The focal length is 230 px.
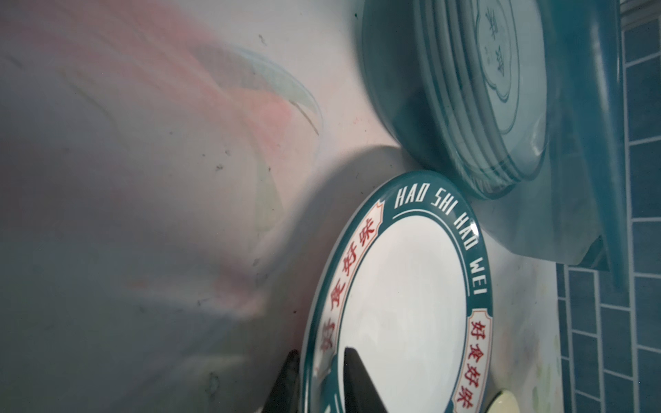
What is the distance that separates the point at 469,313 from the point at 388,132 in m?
0.145

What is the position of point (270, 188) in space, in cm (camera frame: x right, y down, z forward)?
(-2.1, -1.4, 9.5)

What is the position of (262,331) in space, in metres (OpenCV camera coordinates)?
(-0.023, 0.039, 0.091)

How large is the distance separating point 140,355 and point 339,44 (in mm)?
147

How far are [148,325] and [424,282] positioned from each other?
14.2 cm

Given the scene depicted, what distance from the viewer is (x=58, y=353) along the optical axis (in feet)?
0.193

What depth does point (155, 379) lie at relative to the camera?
0.071m

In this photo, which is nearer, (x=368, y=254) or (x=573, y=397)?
(x=368, y=254)

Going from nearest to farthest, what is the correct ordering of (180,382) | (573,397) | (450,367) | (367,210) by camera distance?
(180,382), (367,210), (450,367), (573,397)

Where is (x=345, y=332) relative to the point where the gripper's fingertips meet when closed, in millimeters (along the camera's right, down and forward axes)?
(12, -5, 12)

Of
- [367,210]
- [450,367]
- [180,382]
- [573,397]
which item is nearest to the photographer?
[180,382]

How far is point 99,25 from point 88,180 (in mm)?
41

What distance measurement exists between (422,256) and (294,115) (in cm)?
10.8

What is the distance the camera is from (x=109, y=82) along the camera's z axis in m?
0.066

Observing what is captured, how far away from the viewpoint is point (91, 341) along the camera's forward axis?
6.3 cm

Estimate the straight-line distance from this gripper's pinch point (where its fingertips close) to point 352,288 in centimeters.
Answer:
3.1

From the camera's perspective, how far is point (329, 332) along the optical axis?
0.089 metres

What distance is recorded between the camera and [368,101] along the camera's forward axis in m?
0.131

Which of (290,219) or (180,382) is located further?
(290,219)

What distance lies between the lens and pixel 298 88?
0.104 metres

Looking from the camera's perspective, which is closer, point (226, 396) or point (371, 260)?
point (226, 396)

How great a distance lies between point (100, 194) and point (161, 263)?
0.078ft

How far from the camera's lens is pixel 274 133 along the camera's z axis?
9.7 cm

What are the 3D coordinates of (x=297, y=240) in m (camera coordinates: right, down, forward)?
(-0.011, 0.006, 0.102)

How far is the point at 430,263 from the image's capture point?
0.151m

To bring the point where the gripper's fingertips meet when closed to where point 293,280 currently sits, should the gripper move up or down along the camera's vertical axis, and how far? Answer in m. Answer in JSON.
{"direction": "up", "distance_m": 0.029}

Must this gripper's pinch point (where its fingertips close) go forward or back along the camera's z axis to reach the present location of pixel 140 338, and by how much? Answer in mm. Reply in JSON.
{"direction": "back", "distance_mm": 25}
